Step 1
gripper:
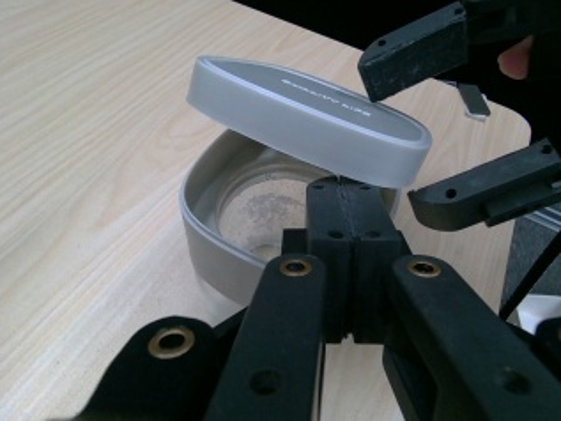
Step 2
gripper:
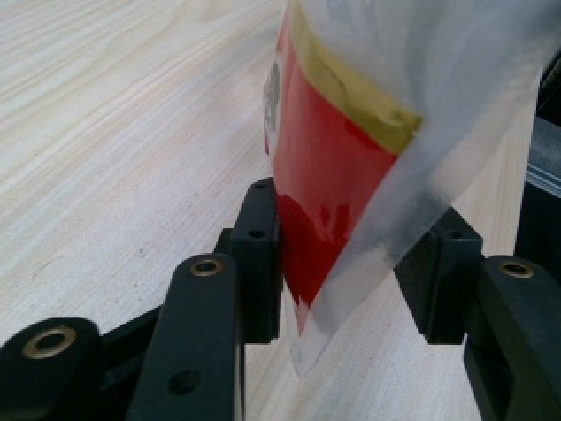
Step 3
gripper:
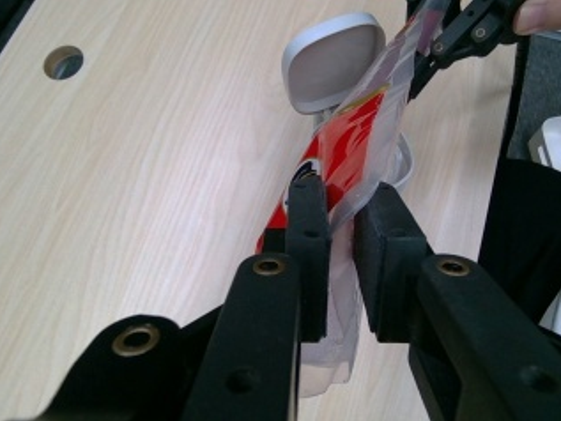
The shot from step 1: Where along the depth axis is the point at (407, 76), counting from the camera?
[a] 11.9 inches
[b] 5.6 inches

[b] 5.6 inches

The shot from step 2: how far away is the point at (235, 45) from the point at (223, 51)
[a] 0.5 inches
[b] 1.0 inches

[a] 0.5 inches

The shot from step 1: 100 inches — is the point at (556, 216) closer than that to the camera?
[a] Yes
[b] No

[a] Yes

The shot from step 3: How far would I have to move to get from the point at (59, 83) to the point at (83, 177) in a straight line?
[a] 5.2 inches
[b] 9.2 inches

[a] 5.2 inches

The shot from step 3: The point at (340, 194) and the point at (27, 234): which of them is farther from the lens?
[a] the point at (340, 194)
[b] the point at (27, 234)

[b] the point at (27, 234)

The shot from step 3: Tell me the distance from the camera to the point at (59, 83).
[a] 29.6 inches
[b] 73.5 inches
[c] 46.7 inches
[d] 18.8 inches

[d] 18.8 inches

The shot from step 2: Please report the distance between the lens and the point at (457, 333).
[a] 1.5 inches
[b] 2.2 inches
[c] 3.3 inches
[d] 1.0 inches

[c] 3.3 inches

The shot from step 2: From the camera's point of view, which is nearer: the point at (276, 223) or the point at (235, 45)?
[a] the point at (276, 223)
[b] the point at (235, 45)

[a] the point at (276, 223)

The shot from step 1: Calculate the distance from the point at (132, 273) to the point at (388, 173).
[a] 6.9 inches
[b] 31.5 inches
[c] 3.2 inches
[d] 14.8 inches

[a] 6.9 inches

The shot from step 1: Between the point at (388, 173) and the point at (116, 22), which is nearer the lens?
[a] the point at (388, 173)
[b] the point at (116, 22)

[a] the point at (388, 173)

